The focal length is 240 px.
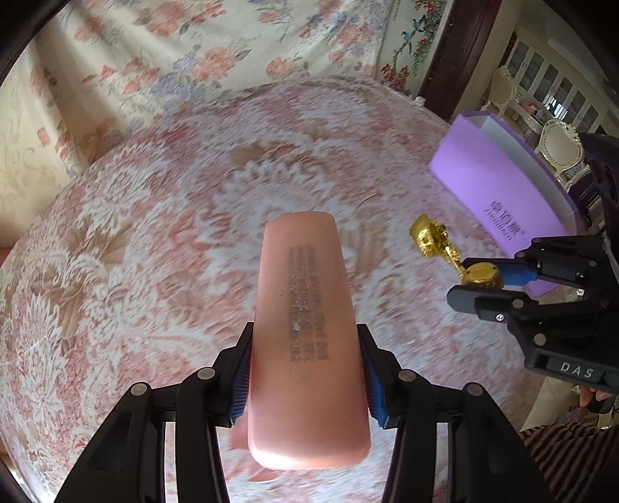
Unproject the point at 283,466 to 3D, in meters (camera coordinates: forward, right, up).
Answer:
(0.070, -0.009, -0.080)

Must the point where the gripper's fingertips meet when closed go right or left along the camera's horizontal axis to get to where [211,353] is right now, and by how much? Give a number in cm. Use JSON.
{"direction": "left", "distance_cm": 8.6}

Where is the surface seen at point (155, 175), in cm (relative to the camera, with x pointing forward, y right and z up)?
(28.3, -22.3, 13.5)

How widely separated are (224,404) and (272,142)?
0.350 metres

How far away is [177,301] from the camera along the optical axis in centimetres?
21.4

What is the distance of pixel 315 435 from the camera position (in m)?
0.076

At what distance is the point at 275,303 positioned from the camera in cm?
10.8

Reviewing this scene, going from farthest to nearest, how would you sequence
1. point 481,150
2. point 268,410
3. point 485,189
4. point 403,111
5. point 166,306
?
point 403,111, point 485,189, point 481,150, point 166,306, point 268,410

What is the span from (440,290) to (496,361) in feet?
0.414

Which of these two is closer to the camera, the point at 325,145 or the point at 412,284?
the point at 412,284

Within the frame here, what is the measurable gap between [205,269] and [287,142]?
0.750 feet

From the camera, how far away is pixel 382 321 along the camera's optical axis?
22.2 centimetres

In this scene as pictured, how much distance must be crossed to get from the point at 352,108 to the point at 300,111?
0.116m

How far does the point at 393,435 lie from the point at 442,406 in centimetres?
16.3

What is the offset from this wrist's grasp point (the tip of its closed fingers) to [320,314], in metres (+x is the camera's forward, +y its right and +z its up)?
(-0.026, 0.006, 0.013)

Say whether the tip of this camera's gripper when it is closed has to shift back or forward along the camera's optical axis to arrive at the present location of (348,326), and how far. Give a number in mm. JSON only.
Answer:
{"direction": "back", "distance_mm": 27}

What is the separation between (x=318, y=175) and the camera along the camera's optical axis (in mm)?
299

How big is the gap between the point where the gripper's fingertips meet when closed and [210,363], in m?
0.120

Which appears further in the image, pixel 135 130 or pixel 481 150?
pixel 135 130

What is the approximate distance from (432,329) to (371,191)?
18.8 cm

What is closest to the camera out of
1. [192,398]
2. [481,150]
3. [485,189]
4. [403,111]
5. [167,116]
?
[192,398]

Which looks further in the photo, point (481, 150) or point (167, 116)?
point (167, 116)

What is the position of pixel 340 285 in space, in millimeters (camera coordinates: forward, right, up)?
(115, 17, -9)

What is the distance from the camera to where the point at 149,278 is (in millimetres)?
221

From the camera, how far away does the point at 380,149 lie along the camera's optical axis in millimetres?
344

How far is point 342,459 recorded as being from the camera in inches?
2.77

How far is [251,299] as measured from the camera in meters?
0.221
